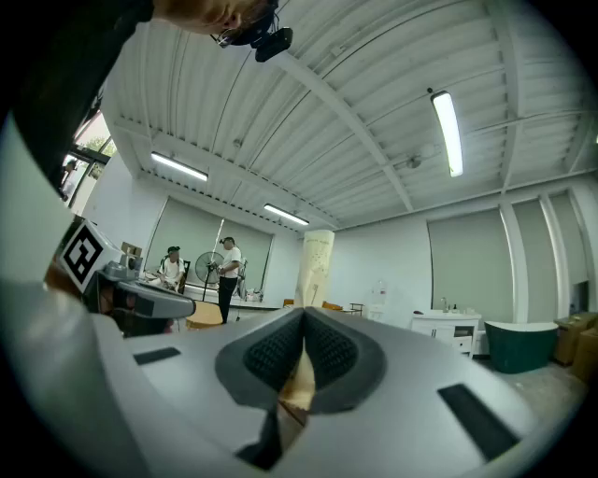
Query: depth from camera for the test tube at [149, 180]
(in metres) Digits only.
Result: test tube not visible
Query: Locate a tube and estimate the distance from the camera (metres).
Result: [316, 267], 0.14 m
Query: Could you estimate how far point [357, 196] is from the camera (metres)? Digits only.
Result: 2.82
